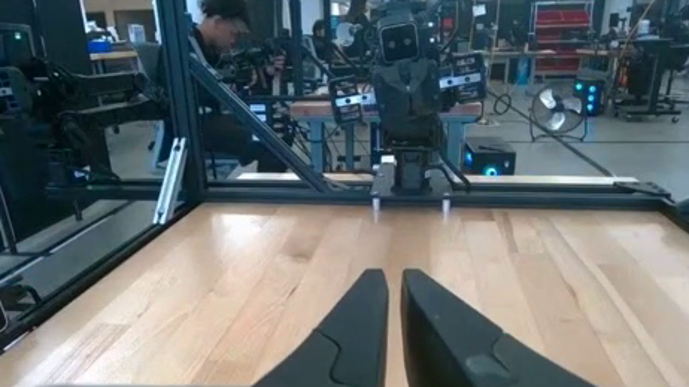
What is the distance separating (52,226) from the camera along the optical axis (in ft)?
9.03

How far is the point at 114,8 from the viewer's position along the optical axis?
3581 mm

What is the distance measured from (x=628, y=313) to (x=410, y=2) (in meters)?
0.43

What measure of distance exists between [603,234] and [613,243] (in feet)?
0.11

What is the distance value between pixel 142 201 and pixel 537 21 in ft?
13.79

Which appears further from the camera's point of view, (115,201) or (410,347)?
(115,201)

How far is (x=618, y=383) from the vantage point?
1.185 feet

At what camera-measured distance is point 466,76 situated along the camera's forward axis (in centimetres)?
59.0

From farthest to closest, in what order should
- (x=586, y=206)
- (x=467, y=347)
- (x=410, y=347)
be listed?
1. (x=586, y=206)
2. (x=410, y=347)
3. (x=467, y=347)

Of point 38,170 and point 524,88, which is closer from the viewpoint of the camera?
point 38,170

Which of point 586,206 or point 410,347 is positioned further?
point 586,206

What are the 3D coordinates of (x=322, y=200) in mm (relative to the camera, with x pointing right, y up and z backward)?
(-35, -12, -803)

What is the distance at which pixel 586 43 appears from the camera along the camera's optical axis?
14.037 feet

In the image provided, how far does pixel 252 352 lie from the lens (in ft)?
1.35

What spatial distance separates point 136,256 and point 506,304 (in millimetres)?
451

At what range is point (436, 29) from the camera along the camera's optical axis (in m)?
0.61

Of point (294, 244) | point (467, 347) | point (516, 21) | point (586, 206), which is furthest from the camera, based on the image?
point (516, 21)

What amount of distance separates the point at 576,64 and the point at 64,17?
393.8cm

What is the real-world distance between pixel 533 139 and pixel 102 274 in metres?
3.72

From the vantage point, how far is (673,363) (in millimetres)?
382

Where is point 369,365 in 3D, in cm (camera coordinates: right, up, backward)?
(0.3, -2.4, -6.5)

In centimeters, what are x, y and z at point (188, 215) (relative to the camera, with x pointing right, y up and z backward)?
(-24.7, -3.5, -76.8)

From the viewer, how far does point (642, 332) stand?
16.69 inches
